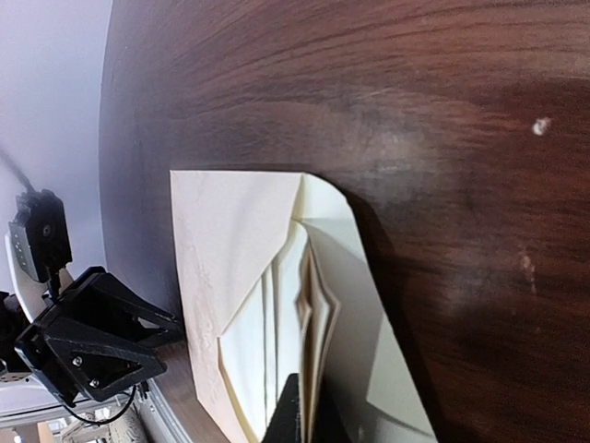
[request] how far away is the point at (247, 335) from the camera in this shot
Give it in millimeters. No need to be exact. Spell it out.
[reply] one hundred nineteen millimetres
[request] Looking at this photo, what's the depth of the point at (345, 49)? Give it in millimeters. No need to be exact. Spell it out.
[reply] seventy-three millimetres
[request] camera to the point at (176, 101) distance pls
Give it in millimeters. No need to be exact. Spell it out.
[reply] one hundred sixty-two millimetres
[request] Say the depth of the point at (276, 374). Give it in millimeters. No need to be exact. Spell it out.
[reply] one hundred six millimetres
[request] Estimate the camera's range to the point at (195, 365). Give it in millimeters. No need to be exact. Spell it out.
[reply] one hundred seventy-nine millimetres
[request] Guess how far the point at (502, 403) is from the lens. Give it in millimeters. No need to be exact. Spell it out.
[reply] fifty millimetres
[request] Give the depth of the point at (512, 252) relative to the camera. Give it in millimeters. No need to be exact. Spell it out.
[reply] forty-nine millimetres
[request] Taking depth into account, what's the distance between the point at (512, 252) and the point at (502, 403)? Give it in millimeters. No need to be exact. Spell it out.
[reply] thirty-four millimetres
